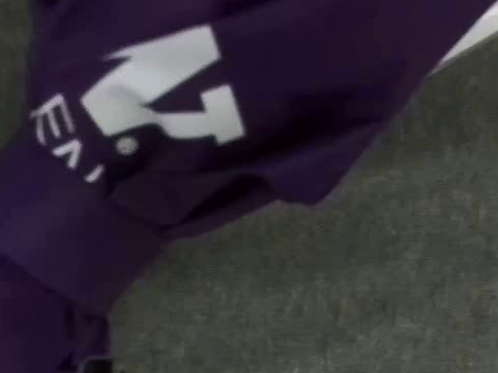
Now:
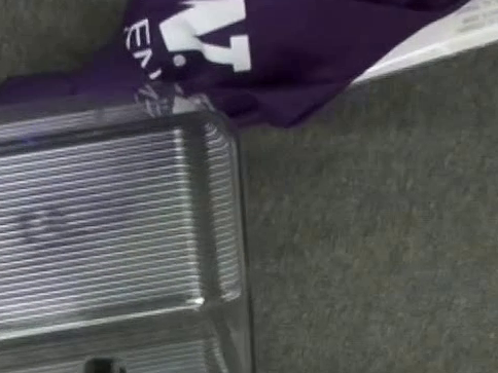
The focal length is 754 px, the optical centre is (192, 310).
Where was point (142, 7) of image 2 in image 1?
[49, 76]
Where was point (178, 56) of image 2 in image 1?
[124, 139]
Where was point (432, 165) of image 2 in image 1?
out of view
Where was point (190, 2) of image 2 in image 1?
[124, 53]
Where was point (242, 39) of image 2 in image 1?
[221, 93]
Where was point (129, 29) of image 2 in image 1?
[37, 113]
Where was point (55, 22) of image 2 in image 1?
out of view
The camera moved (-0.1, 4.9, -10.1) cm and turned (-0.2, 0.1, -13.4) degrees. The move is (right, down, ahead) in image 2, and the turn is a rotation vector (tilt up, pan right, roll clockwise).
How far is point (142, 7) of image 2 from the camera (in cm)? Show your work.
Match in image 1: (49, 76)
Lens distortion: small
With the camera's turn undone = (49, 76) rotated by (0.2, -0.1, 13.4) degrees = (106, 46)
Disparity in y = 46 - 7 = 39 px
Pixels from centre = 46 - 310 = -264 px
Depth = (focal length * move down - pixels from centre * move ahead) / disparity = (754 * 4.9 - (-264) * (-10.1)) / 39 = (3694.6 - 2666.4) / 39 = 1028.2 / 39 = 26.4 cm
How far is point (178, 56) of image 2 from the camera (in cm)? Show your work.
Match in image 1: (124, 139)
Lens distortion: small
With the camera's turn undone = (124, 139) rotated by (0.2, -0.1, 13.4) degrees = (164, 125)
Disparity in y = 125 - 56 = 69 px
Pixels from centre = 125 - 310 = -185 px
Depth = (focal length * move down - pixels from centre * move ahead) / disparity = (754 * 4.9 - (-185) * (-10.1)) / 69 = (3694.6 - 1868.5) / 69 = 1826.1 / 69 = 26.5 cm
